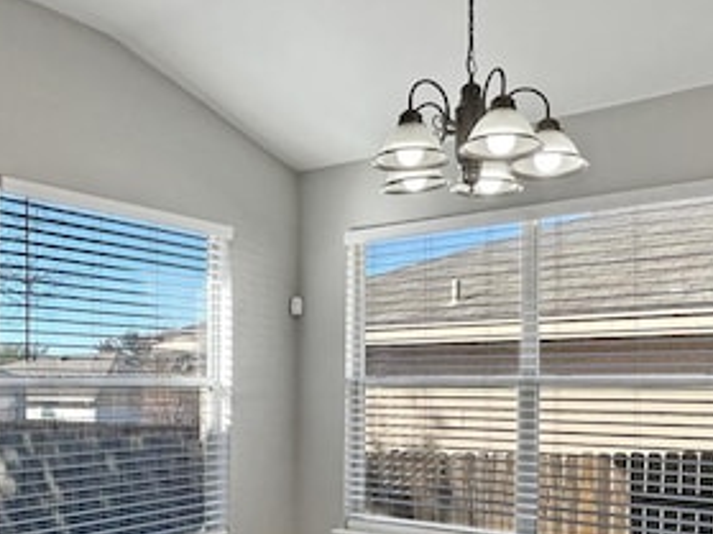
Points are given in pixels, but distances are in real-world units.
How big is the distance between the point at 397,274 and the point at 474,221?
1.57 feet

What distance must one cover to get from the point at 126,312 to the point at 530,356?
5.73 ft

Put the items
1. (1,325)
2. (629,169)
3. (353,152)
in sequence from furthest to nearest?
(353,152) → (629,169) → (1,325)

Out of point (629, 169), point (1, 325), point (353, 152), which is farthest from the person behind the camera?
point (353, 152)

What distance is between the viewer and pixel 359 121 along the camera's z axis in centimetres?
380

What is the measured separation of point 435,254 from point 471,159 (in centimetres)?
193

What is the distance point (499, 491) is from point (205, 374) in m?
1.45

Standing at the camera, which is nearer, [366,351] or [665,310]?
[665,310]

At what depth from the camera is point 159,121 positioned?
3.57 metres

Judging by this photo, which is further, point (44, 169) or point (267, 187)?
point (267, 187)

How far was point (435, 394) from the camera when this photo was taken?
381 centimetres

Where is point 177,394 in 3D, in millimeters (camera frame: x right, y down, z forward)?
(-812, 585, 3560)

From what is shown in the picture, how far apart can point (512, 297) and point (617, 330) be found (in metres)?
0.49

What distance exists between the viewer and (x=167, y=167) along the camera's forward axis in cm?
358

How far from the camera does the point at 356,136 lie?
392 centimetres

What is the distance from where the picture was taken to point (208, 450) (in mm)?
3677

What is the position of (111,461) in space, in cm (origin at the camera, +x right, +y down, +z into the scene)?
(-102, 81, 322)

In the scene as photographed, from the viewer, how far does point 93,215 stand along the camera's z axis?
10.6 ft

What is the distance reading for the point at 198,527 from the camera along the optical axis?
11.8 ft

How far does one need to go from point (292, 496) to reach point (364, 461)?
17.9 inches

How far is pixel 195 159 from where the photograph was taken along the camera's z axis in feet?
12.2

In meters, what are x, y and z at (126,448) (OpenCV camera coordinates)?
(-0.98, 0.77, 3.29)
